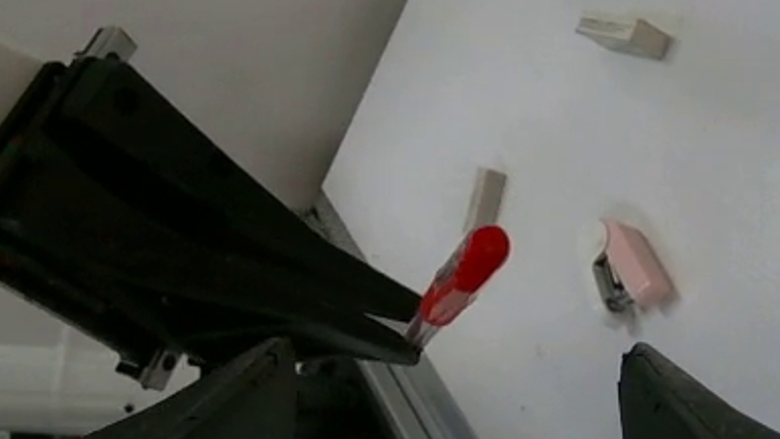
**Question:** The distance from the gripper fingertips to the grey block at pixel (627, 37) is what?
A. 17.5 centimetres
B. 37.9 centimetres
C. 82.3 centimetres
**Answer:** B

